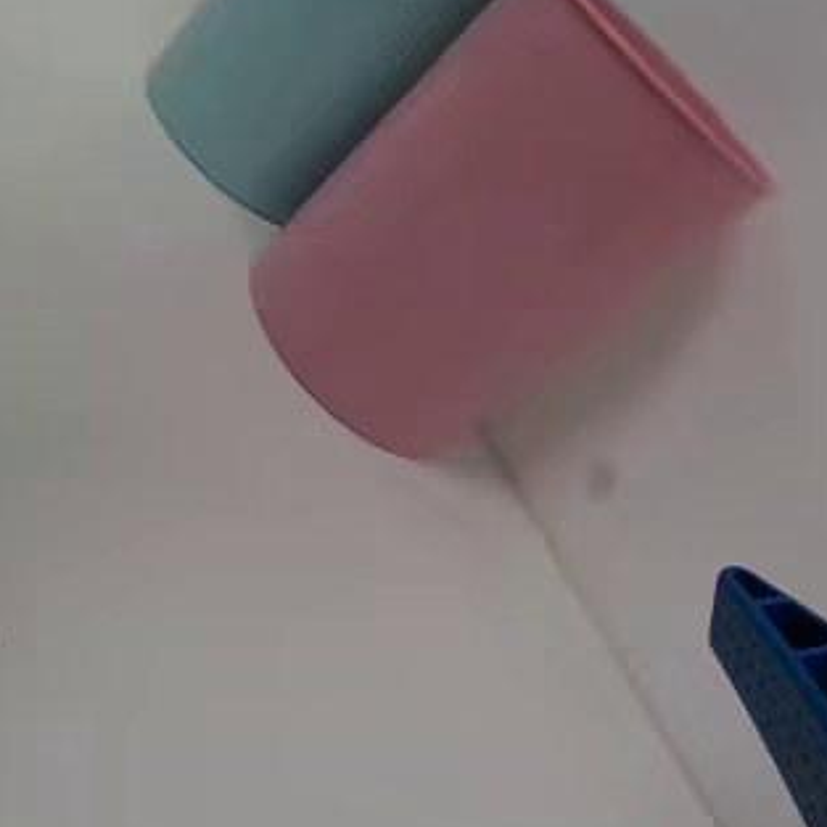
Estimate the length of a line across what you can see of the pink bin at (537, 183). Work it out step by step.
Physical size ≈ 15.0 cm
Edge pixels: (383, 119), (598, 334)
Size in pixels = sqrt((598 - 383)^2 + (334 - 119)^2) = 304 px
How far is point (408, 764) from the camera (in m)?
0.389
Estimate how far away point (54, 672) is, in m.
0.308
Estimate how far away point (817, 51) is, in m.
0.537
